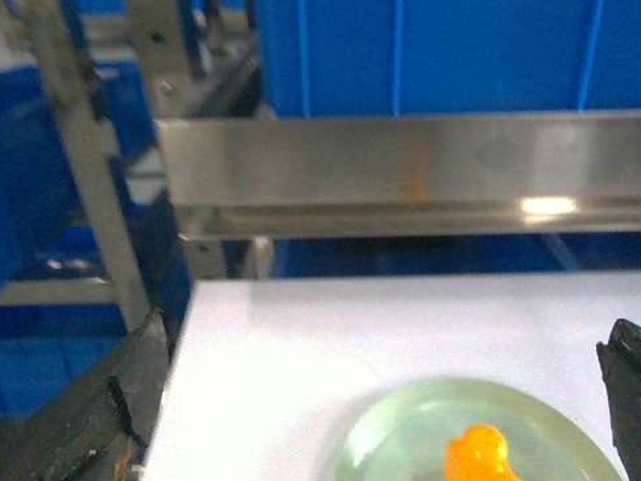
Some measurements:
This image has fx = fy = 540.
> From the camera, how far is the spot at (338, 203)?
I'd say 0.440 m.
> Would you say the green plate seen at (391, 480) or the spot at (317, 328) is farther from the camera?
The farther one is the spot at (317, 328).
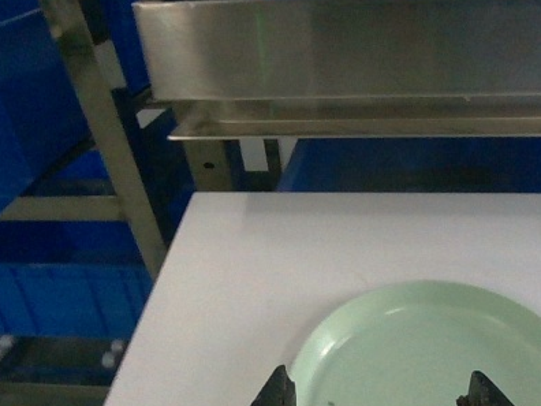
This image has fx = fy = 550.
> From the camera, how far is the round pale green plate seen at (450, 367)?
I'd say 0.332 m.
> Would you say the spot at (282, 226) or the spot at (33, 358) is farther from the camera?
The farther one is the spot at (33, 358).
